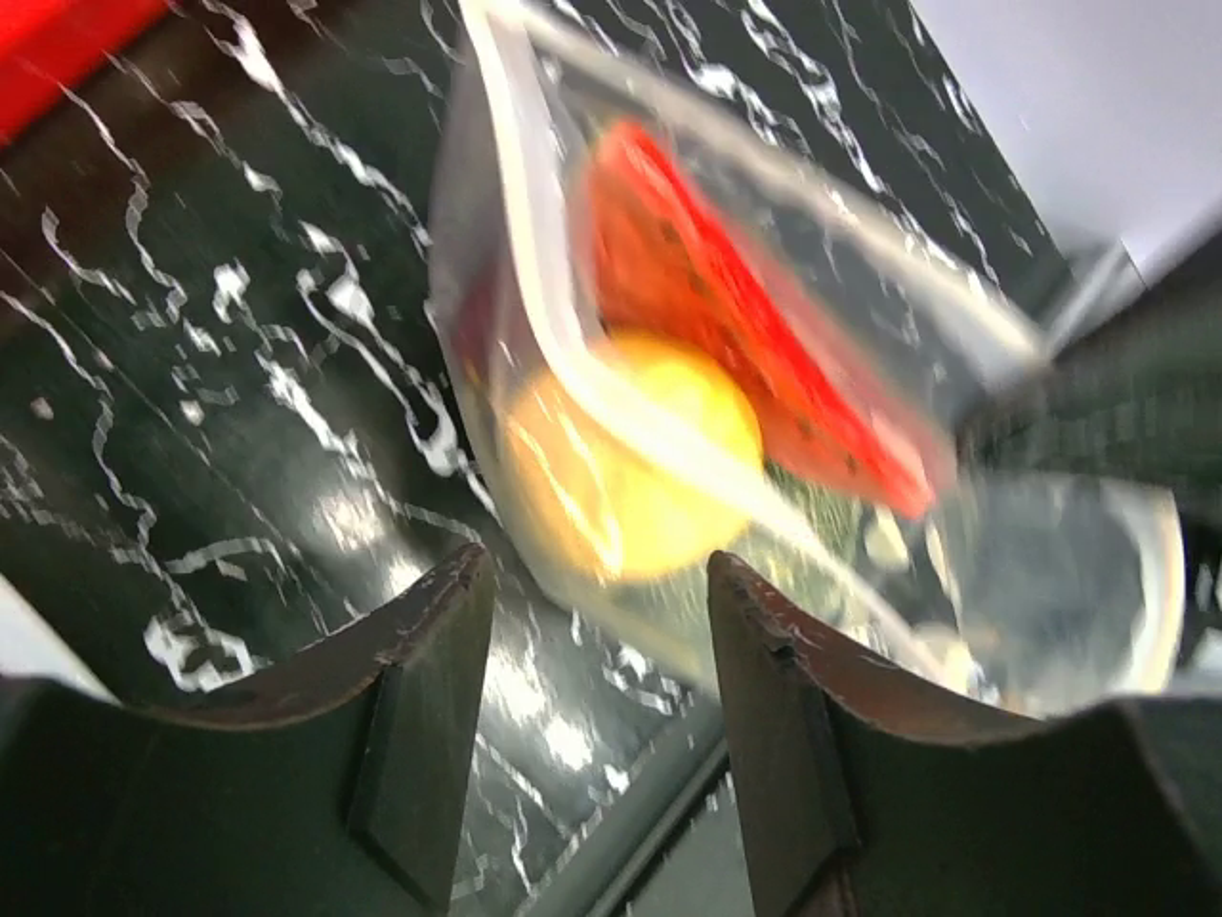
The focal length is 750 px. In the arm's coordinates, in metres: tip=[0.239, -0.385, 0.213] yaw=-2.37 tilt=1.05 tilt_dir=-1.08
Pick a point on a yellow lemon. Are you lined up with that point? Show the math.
Yellow lemon: at (621, 520)
Going straight down, the gripper lands at: (411, 556)
Gap right in the picture ~ 0.026 m
Gap up in the picture ~ 0.011 m
Picture right, in the arm's axes = (cos(yaw), sin(yaw)) = (cos(-2.37), sin(-2.37)) = (-0.717, -0.697)
Picture up, in the arm's axes = (-sin(yaw), cos(yaw)) = (0.697, -0.717)
Move = gap right * picture right + gap up * picture up = 0.026 * (-0.717, -0.697) + 0.011 * (0.697, -0.717) = (-0.011, -0.026) m
Target = tip + move = (0.239, -0.385) + (-0.011, -0.026) = (0.228, -0.411) m
Length of the move = sqrt((-0.011)**2 + (-0.026)**2) = 0.028 m
Lined up (within 0.02 m)? 0.028 >= 0.02, so no
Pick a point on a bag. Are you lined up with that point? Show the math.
Bag: at (673, 310)
Going straight down, the gripper lands at: (411, 556)
Gap right in the picture ~ 0.035 m
Gap up in the picture ~ 0.068 m
Picture right, in the arm's axes = (cos(yaw), sin(yaw)) = (cos(-2.37), sin(-2.37)) = (-0.717, -0.697)
Picture up, in the arm's axes = (-sin(yaw), cos(yaw)) = (0.697, -0.717)
Move = gap right * picture right + gap up * picture up = 0.035 * (-0.717, -0.697) + 0.068 * (0.697, -0.717) = (0.022, -0.073) m
Target = tip + move = (0.239, -0.385) + (0.022, -0.073) = (0.261, -0.458) m
Length of the move = sqrt(0.022**2 + (-0.073)**2) = 0.076 m
Lined up (within 0.02 m)? 0.076 >= 0.02, so no
